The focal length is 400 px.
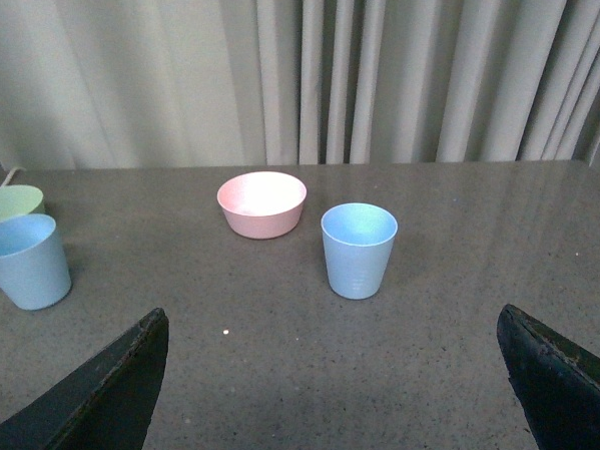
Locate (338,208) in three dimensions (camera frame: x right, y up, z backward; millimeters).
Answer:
(41, 17, -434)

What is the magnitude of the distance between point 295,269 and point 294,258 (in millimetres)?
22

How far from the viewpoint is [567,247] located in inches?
19.82

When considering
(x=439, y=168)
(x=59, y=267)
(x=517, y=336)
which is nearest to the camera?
(x=517, y=336)

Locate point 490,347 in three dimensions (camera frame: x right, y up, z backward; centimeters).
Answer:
(17.9, -11.5, -37.3)

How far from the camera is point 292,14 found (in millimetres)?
574

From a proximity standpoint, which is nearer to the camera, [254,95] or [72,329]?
[72,329]

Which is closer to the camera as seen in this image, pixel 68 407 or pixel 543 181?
pixel 68 407

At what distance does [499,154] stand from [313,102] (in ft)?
1.133

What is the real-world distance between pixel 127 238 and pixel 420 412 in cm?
41.6

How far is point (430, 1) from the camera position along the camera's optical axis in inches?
22.29

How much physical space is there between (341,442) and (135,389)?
264mm

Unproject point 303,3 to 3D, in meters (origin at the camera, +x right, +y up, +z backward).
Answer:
(0.004, 0.318, -0.571)

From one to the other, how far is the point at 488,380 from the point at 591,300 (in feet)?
0.583

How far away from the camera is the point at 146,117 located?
677 mm

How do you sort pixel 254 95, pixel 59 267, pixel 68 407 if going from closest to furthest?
pixel 68 407, pixel 59 267, pixel 254 95

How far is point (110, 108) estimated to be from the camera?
66.4 centimetres

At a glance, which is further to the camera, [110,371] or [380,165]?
[380,165]

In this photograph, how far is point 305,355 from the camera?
368 mm

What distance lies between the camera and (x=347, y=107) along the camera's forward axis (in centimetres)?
66.5

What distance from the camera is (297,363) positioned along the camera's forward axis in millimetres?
361

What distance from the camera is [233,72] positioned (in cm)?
62.4

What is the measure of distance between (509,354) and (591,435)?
0.080 ft
